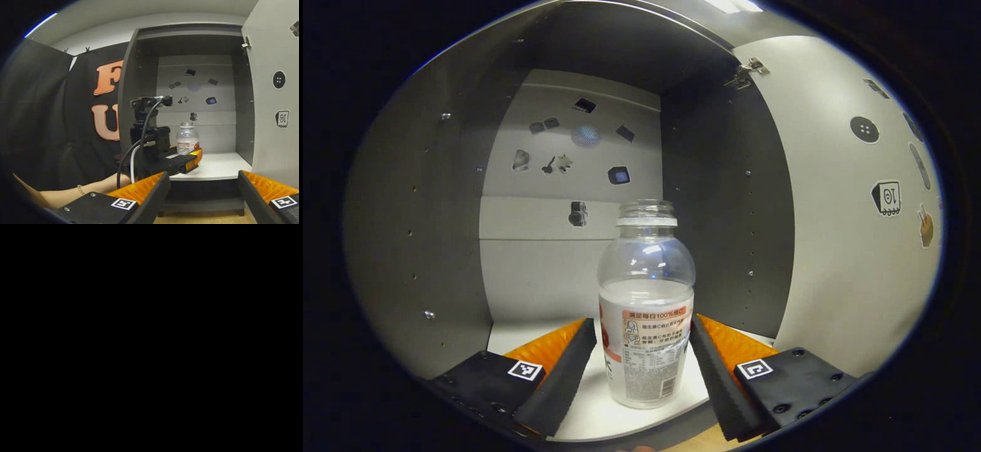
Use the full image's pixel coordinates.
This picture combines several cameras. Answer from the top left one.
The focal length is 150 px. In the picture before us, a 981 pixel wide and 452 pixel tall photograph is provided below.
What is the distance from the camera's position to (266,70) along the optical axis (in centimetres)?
21.0

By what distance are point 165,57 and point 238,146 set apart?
1.939 ft

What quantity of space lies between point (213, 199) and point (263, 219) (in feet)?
1.771

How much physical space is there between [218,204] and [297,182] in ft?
1.397

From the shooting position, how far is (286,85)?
0.142m

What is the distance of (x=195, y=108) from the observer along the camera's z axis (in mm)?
613

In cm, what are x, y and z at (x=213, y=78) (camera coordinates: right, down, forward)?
(28.3, -18.1, 60.0)

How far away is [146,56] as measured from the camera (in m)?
0.539

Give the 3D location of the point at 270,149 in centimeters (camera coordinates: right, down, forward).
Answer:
(22.7, 8.4, 19.5)

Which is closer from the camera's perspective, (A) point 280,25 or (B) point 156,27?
(A) point 280,25

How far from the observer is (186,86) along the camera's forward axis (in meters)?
0.637

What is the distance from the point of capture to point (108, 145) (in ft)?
3.070

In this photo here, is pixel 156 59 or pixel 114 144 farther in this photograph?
pixel 114 144

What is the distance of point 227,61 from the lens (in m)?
0.584

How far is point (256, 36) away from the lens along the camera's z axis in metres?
0.233

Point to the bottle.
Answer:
(187, 139)

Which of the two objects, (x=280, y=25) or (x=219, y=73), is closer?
(x=280, y=25)
